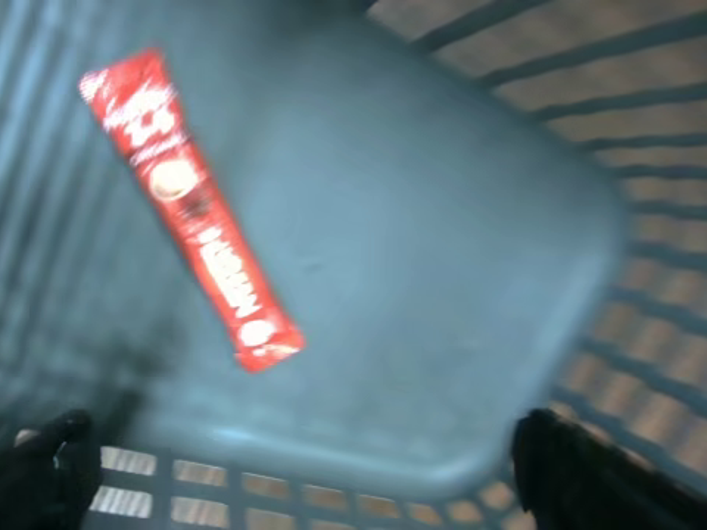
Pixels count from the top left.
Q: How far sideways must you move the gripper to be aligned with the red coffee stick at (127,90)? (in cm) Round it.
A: left by 8cm
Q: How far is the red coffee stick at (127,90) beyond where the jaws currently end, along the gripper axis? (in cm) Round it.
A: approximately 14cm
